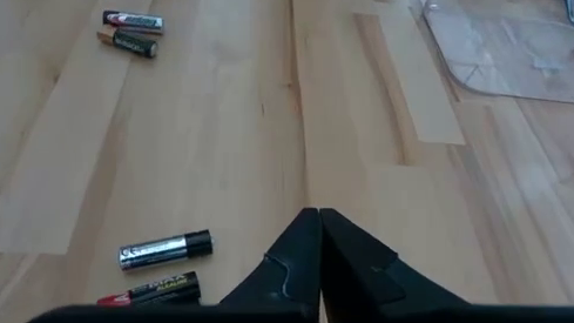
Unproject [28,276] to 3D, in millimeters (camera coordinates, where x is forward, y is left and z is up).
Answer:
(192, 133, -59)

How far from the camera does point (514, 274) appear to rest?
0.243 metres

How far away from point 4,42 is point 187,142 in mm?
176

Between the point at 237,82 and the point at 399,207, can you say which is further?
the point at 237,82

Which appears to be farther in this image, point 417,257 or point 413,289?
point 417,257

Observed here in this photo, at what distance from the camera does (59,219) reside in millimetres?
214

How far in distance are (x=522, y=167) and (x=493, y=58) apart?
146 mm

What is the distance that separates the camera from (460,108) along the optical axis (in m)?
0.335

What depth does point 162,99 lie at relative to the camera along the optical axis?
0.283 meters

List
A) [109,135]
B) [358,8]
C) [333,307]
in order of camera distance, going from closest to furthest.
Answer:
[333,307]
[109,135]
[358,8]

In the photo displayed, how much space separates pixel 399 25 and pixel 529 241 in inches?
9.80

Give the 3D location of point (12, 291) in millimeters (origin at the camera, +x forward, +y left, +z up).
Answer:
(187, 138, -65)

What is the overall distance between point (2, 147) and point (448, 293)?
27.1 centimetres

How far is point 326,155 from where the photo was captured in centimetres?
27.7

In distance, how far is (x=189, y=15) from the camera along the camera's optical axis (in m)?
0.353

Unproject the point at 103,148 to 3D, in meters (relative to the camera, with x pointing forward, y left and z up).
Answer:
(0.248, 0.121, 0.009)

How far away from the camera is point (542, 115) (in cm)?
34.9

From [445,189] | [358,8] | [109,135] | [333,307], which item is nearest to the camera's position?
[333,307]

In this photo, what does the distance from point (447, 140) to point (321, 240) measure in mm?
258

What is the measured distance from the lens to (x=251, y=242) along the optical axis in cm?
22.6

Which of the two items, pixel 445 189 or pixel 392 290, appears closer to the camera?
pixel 392 290

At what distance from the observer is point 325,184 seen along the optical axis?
0.260m

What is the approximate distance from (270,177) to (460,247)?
13.1 cm
